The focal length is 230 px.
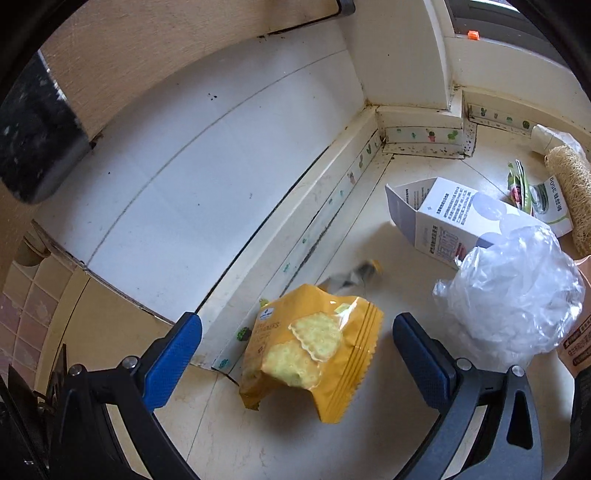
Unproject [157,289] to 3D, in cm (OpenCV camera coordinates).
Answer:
(-6.9, 2.0, 9.9)

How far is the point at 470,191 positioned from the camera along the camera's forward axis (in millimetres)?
98

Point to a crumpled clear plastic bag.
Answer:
(509,295)

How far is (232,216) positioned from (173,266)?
1.70 inches

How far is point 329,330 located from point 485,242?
3.34 inches

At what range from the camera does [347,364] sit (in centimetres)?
7.7

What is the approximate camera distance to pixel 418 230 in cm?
11.6

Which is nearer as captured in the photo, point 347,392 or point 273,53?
point 347,392

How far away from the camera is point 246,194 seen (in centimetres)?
12.7

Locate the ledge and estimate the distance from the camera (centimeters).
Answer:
(184, 166), 9.4 centimeters

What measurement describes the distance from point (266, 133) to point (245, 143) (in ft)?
0.056

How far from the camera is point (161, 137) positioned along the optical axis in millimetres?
80

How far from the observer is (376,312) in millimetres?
90

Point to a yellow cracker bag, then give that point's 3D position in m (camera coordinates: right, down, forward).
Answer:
(314,350), at (0.007, 0.037, 0.078)

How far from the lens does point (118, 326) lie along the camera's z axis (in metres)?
0.218

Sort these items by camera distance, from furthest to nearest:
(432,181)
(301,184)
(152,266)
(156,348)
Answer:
1. (301,184)
2. (432,181)
3. (152,266)
4. (156,348)

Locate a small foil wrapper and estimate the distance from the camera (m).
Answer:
(354, 275), 0.141 m

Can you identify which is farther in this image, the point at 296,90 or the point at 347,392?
the point at 296,90

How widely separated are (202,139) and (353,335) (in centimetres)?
11.1

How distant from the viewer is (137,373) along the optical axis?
58 mm

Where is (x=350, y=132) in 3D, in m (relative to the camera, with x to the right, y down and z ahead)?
(0.050, -0.104, 0.178)
